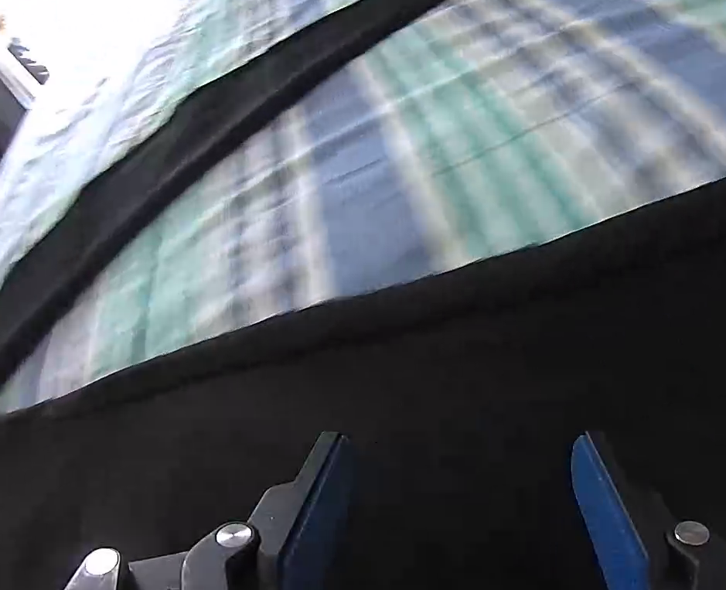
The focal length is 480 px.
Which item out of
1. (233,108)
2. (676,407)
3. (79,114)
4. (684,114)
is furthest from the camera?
(79,114)

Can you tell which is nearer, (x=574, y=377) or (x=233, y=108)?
(x=574, y=377)

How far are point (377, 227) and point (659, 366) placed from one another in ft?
0.46

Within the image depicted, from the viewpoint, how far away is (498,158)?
0.21 m

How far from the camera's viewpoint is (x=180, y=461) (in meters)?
0.20

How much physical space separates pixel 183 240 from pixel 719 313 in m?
0.29

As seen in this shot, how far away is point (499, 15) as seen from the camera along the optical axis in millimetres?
286

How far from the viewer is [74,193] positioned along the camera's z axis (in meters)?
0.47

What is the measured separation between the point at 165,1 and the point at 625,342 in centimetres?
130.5

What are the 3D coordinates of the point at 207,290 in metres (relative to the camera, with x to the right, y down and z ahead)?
(-0.089, -0.003, 0.259)

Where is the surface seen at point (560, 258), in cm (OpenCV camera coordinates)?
(7.2, -1.4, 16.4)

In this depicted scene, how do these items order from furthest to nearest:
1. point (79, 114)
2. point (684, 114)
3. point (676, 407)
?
point (79, 114)
point (684, 114)
point (676, 407)

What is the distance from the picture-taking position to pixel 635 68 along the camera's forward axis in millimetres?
201

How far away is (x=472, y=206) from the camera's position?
20.0 cm

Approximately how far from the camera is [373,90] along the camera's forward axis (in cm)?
29.1

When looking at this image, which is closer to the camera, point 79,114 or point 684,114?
point 684,114

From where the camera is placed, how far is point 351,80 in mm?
313

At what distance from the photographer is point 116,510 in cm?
20.3

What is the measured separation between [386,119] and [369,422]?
17.9 cm

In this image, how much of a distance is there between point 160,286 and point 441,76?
0.22 metres

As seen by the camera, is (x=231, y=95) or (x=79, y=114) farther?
(x=79, y=114)

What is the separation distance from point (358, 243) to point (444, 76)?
0.429 feet

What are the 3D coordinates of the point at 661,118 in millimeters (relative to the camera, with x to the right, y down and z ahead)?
(134, -85, 176)
